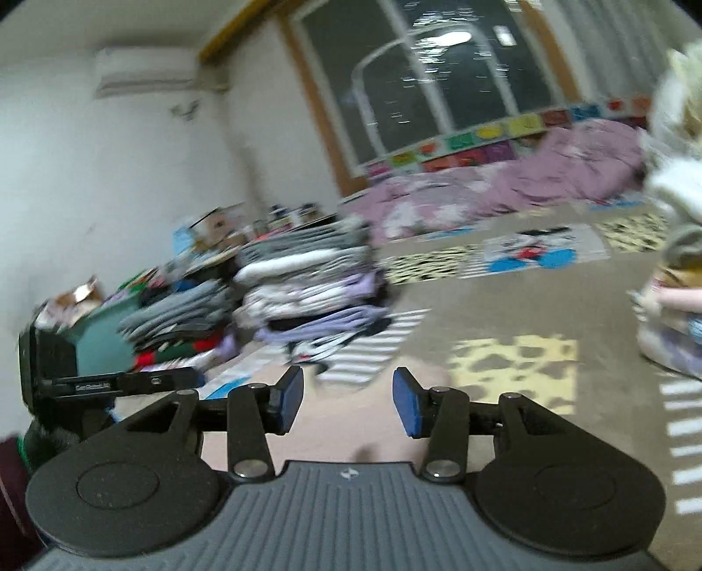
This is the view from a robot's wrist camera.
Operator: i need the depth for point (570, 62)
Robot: It's 0.96 m away.
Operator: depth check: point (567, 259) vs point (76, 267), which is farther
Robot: Point (76, 267) is more distant.
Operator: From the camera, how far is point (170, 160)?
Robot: Close to 1.78 m.
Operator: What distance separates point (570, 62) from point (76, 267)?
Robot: I get 2.69 m.
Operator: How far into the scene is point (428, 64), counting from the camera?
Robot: It's roughly 1.36 m from the lens.
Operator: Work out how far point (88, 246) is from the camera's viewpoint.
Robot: I'd say 1.36 m.
